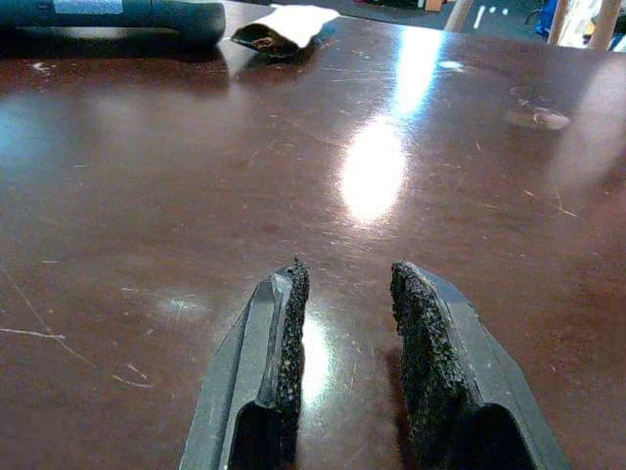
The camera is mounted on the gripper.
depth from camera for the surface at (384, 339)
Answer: Roughly 12.4 cm
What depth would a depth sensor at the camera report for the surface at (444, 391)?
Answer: Roughly 6.8 cm
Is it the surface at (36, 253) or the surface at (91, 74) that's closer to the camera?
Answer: The surface at (36, 253)
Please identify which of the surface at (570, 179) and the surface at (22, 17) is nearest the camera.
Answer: The surface at (570, 179)
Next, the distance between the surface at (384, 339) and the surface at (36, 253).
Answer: Roughly 12.7 cm
